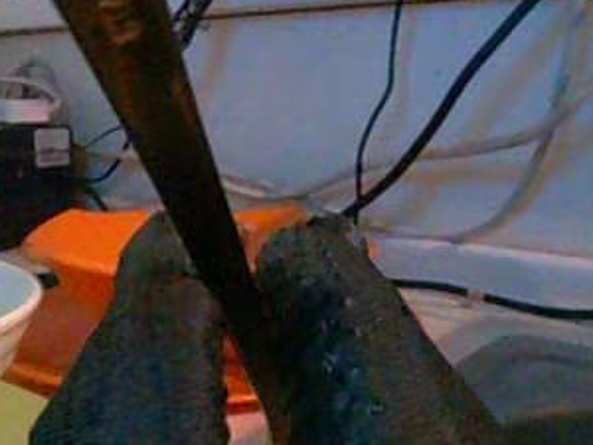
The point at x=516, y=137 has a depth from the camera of 47.4 cm.
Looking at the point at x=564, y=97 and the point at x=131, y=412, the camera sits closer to the point at x=131, y=412.
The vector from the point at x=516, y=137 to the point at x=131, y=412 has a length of 43.7 cm.
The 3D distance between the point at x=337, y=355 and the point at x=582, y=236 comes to 46.8 cm.
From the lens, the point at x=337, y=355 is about 7.3 cm away.
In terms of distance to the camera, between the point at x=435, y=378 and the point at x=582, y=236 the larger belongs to the point at x=582, y=236.
